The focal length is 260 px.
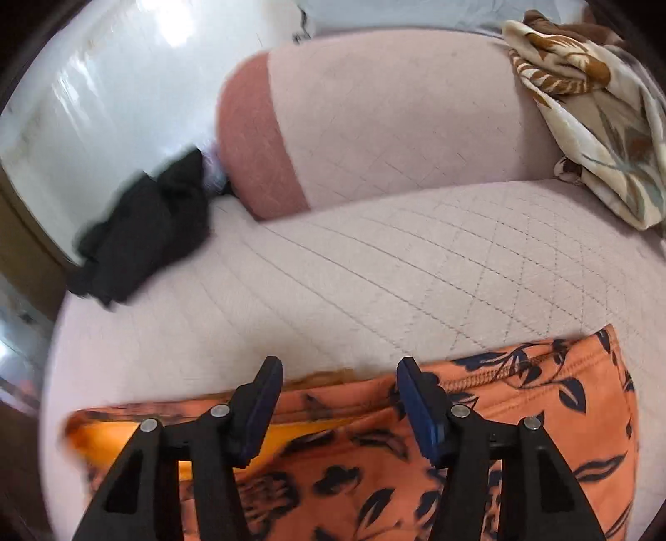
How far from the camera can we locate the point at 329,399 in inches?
4.36

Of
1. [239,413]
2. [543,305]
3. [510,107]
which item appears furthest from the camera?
[510,107]

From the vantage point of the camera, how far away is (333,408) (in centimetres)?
10.9

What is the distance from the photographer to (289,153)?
26.4 centimetres

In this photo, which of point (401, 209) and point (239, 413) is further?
point (401, 209)

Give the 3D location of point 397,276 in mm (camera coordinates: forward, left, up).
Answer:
(174, -42, 11)

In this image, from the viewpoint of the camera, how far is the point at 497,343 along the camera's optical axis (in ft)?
0.423

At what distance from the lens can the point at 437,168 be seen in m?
0.258

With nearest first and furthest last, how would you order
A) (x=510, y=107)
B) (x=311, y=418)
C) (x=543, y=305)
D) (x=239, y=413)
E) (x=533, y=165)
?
(x=239, y=413) < (x=311, y=418) < (x=543, y=305) < (x=510, y=107) < (x=533, y=165)

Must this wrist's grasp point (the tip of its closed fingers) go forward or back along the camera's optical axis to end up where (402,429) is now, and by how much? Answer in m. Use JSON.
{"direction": "back", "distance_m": 0.028}

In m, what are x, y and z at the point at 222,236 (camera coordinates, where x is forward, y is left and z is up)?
(0.243, 0.121, 0.058)

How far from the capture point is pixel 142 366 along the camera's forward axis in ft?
0.548

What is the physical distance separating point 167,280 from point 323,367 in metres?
0.191

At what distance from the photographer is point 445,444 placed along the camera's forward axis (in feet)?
0.201

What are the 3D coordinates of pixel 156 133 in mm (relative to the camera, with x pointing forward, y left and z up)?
(421, 455, 396)

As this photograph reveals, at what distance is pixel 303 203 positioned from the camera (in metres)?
0.277

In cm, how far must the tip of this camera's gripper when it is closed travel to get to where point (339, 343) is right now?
2.5

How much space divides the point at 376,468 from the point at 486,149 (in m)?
0.356

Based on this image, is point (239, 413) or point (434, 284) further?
point (434, 284)

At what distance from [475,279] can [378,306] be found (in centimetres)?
7.1

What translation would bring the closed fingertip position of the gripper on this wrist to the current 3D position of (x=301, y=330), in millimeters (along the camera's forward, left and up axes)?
(35, 25, 11)

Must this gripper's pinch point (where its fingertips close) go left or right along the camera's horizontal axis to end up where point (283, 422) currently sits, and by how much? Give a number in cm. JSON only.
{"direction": "left", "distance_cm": 2.7}

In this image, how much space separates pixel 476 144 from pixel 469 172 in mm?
56

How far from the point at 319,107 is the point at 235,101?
4.79 inches

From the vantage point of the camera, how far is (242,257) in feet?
0.714

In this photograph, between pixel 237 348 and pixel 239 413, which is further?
pixel 237 348

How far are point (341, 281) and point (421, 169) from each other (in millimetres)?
183
